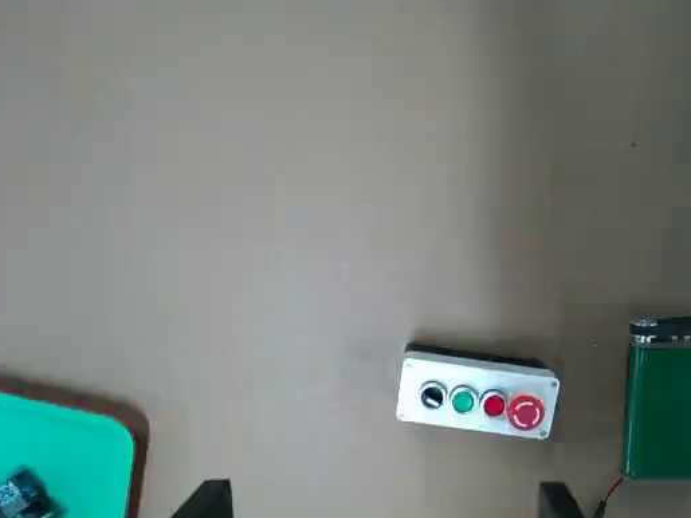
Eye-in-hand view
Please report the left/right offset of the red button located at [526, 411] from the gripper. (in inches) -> right by 4.6
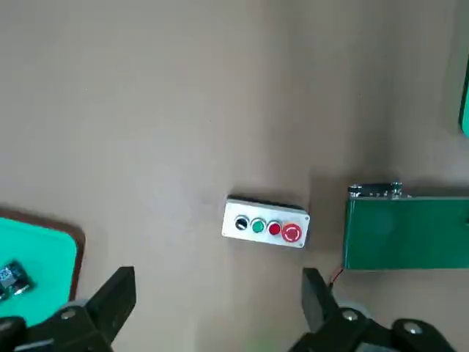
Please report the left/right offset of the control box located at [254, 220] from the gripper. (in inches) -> right by 1.5
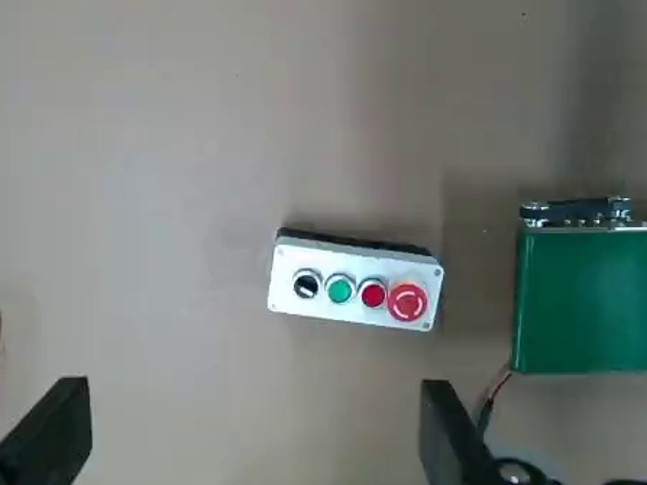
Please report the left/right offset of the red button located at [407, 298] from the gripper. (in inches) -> right by 4.6
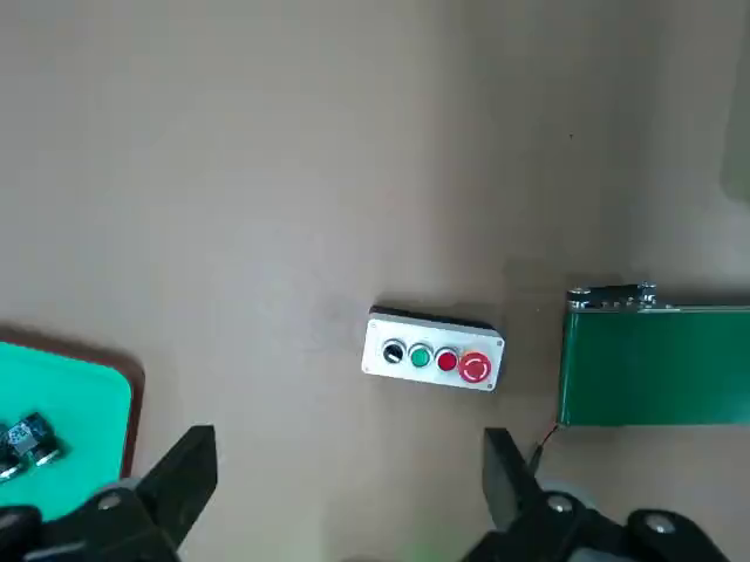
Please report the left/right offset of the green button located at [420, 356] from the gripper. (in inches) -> right by 2.1
